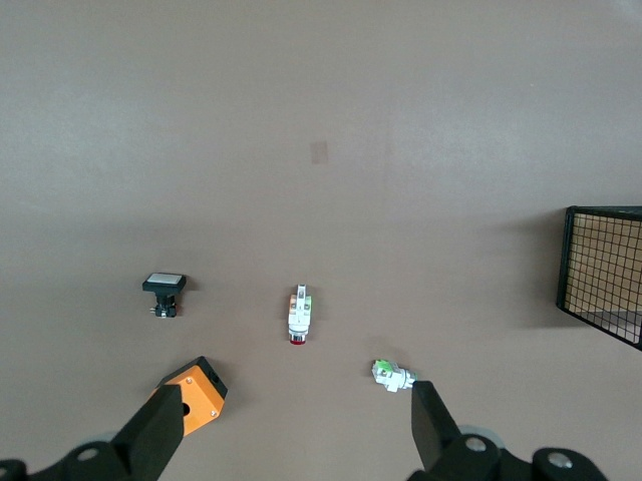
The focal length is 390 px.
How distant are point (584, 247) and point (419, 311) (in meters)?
0.252

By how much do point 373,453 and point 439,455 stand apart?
585 mm

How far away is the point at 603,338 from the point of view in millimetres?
608

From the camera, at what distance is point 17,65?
0.499 metres

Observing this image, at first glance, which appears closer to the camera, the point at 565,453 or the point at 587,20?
the point at 565,453

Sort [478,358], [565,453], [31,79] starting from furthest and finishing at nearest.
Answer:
1. [478,358]
2. [31,79]
3. [565,453]

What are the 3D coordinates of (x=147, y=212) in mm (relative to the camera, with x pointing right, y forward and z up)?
(-246, 541, 45)

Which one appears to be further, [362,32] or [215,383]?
[215,383]

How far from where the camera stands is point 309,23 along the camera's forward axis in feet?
1.662

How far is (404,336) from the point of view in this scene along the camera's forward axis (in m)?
0.591

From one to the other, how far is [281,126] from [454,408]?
507 mm

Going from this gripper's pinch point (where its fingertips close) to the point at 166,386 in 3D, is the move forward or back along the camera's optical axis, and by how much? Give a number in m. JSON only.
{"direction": "back", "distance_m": 0.019}

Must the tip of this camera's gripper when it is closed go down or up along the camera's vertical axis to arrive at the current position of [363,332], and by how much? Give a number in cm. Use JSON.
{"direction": "down", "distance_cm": 7.0}

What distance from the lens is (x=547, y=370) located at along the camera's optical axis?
0.613 metres

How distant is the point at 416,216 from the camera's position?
0.559 meters

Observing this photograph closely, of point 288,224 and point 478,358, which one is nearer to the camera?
point 288,224

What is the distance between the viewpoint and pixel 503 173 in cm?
55.4

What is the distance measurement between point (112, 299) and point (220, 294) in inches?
6.11

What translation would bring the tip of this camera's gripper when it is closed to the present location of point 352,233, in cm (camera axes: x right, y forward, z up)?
(5.1, 39.5, 7.8)

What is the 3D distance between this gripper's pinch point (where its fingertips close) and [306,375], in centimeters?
45.3

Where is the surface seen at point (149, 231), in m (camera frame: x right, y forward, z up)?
(-0.245, 0.546, 0.018)

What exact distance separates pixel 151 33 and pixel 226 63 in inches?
3.97

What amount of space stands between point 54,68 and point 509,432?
0.855 m

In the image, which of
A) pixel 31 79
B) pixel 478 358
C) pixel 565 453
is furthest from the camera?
pixel 478 358

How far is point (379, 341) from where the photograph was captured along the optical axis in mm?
590

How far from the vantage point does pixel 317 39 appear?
20.10 inches

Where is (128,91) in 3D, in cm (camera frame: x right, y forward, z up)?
(-25.9, 51.1, 20.3)
